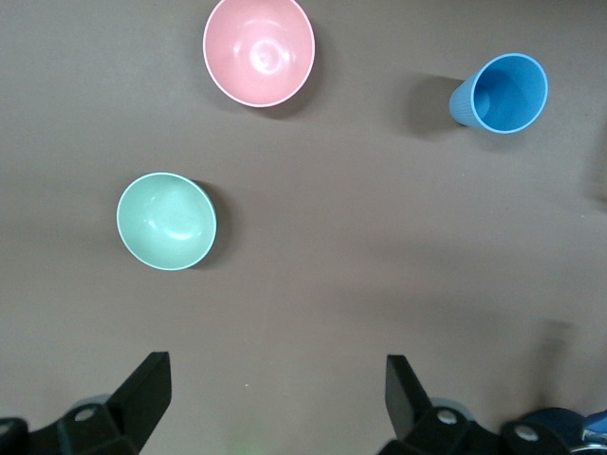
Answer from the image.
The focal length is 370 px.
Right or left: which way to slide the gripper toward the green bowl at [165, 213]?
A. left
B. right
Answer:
A.
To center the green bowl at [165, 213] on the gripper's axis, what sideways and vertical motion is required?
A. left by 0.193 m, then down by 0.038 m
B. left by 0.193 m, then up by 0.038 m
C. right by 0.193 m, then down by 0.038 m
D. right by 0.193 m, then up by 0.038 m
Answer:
B.
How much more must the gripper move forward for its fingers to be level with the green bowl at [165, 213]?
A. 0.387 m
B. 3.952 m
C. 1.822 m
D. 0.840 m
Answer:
A.
